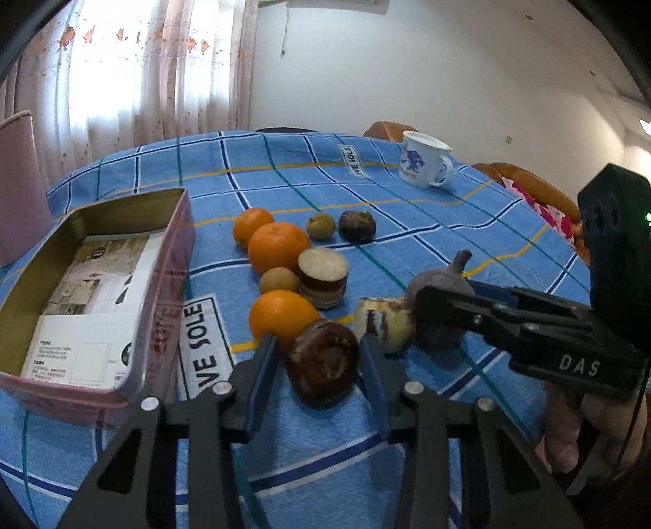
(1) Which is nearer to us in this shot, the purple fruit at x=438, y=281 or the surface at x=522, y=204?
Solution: purple fruit at x=438, y=281
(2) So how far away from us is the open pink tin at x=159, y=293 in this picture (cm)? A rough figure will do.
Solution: 11
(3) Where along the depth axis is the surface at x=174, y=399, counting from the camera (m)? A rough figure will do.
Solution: 0.10
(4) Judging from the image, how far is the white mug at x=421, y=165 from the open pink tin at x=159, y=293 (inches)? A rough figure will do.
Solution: 18
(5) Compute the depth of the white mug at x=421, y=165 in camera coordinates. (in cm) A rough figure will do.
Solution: 41
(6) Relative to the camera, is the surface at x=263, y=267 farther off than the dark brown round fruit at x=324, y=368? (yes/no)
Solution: Yes
